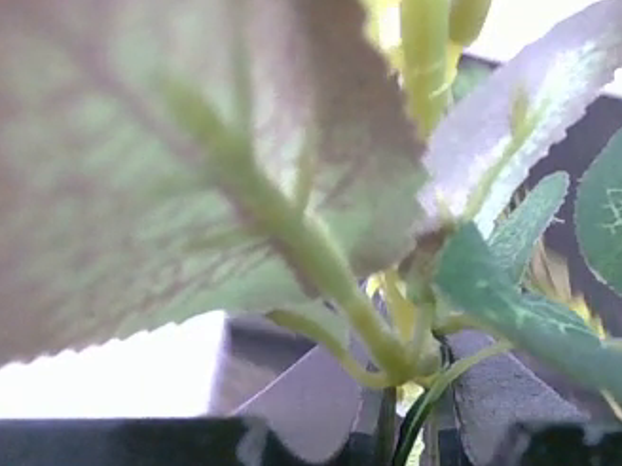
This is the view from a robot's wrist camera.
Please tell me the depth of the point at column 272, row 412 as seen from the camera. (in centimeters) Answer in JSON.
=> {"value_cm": 8.2}
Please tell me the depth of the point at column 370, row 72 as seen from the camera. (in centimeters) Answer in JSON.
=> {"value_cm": 7.8}
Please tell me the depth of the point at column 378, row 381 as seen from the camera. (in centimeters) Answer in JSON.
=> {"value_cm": 9.3}
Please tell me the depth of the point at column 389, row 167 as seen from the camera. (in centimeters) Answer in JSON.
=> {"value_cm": 8.7}
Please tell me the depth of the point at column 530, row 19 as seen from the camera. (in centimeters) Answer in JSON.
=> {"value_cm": 59.1}
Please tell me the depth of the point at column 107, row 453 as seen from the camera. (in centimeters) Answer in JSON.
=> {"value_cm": 3.5}
